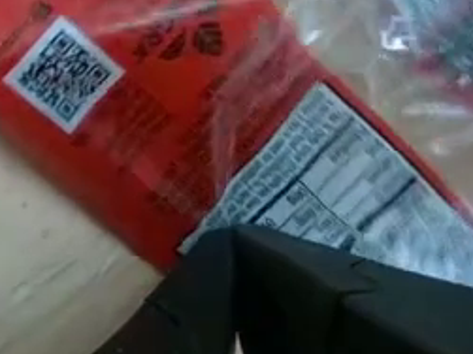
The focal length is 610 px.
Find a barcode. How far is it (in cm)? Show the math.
Location: (65, 74)
Opposite edges: (36, 107), (92, 44)
Apparent size = √((92 − 36)² + (107 − 44)²) = 84 px
True size ≈ 1.5 cm
Depth = focal length × true size / apparent size = 610 × 1.5 / 84 = 10.9 cm
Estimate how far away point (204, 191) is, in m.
0.112
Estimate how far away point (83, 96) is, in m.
0.106
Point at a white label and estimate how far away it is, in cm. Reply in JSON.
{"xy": [328, 187], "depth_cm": 11.8}
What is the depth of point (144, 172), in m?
0.109
